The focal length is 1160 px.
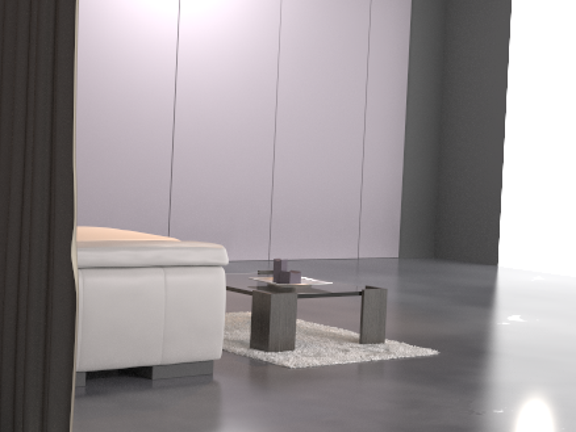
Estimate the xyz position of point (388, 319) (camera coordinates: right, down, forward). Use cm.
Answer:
(58, 60, 668)

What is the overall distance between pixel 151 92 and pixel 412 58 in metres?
2.83

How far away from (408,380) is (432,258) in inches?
252

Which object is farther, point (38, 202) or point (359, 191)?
point (359, 191)

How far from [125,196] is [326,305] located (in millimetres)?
2639

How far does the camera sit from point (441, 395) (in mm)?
4548

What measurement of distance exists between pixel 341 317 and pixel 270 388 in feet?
7.09

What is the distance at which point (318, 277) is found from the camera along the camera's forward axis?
29.1 feet

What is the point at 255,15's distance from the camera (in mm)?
9867

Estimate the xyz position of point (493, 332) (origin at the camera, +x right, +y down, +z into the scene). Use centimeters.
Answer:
(113, 64, 632)

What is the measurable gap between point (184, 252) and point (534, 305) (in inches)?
144

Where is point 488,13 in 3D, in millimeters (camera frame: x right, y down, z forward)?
(1872, -1893, 10730)

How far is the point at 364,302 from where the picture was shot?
18.5ft

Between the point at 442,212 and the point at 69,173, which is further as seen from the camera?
the point at 442,212

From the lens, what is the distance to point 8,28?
2.50 m

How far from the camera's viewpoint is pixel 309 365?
16.7 feet

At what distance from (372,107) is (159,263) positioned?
633 centimetres

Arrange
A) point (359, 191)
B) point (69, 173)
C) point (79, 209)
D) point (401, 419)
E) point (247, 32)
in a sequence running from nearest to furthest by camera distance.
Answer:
point (69, 173) → point (401, 419) → point (79, 209) → point (247, 32) → point (359, 191)

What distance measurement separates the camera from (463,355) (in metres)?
5.54

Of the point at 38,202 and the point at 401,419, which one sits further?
the point at 401,419

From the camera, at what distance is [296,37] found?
33.2ft

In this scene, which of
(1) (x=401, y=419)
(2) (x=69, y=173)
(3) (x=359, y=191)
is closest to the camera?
(2) (x=69, y=173)

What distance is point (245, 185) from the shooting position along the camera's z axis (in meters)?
9.93
